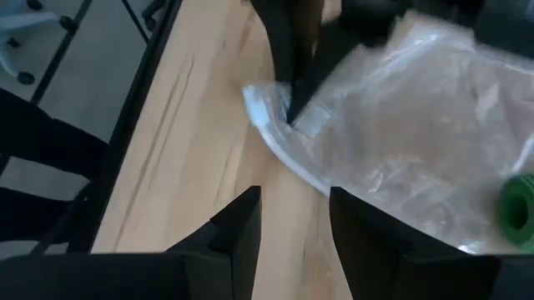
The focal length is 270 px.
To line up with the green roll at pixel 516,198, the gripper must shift right.
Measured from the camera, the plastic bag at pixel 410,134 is 168 mm away.
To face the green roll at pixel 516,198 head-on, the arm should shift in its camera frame down.
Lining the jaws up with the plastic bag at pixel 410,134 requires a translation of 76 mm right and 6 mm up.
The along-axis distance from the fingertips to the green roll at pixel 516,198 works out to 25 mm.
